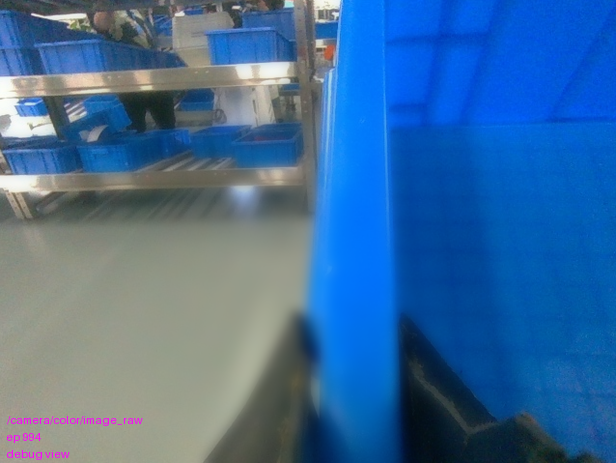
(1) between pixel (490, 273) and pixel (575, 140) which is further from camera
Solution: pixel (575, 140)
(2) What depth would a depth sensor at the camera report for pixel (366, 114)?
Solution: about 0.104 meters
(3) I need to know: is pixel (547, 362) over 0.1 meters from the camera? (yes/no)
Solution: yes
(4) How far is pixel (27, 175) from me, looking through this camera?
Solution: about 2.360 meters
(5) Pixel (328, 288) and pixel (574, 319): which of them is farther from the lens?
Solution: pixel (574, 319)
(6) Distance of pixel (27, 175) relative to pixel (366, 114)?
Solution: about 2.832 meters
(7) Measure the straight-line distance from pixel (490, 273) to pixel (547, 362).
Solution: about 0.059 meters
